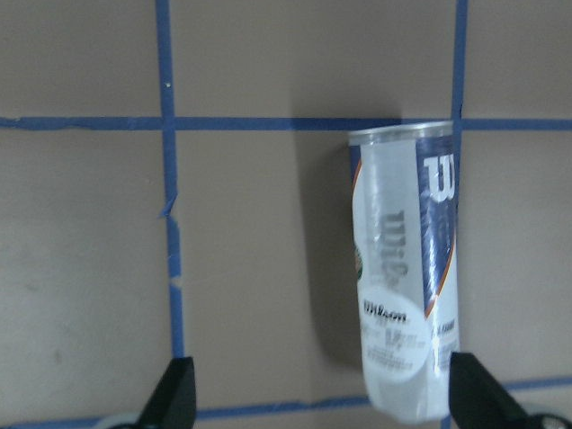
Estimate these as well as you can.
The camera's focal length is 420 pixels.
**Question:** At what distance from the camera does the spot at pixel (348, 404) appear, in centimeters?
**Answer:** Estimated at 37.1 cm.

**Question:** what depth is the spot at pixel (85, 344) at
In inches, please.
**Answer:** Depth: 13.2 in.

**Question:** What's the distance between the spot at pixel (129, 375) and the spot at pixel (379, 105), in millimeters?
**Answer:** They're about 301 mm apart.

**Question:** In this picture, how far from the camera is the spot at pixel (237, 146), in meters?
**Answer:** The camera is 0.330 m from the spot at pixel (237, 146).

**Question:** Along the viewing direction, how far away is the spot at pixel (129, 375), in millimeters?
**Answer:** 342 mm or so.

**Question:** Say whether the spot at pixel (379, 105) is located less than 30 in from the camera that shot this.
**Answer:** yep

